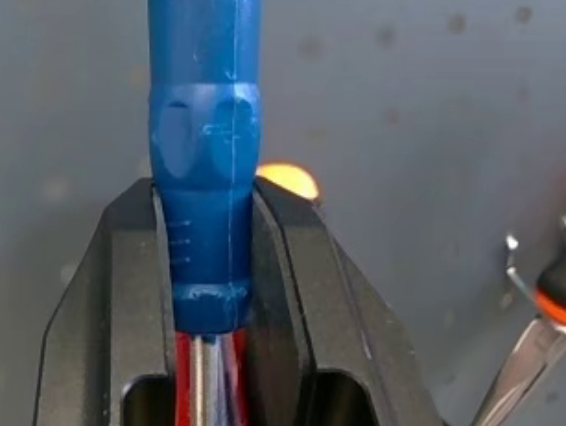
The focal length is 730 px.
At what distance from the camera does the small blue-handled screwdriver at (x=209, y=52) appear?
The camera is 11.0 cm from the small blue-handled screwdriver at (x=209, y=52).
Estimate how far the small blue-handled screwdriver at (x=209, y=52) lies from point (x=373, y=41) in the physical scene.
Around 9.2 cm, point to point.
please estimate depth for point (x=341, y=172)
Close to 20.0 cm.
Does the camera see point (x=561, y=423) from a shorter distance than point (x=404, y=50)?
No
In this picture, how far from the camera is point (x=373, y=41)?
19.3 cm.
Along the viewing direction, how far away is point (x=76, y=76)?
I'd estimate 15.8 cm.
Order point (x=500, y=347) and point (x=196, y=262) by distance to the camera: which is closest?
Going with point (x=196, y=262).
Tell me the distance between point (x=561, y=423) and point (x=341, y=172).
They're about 14.8 cm apart.
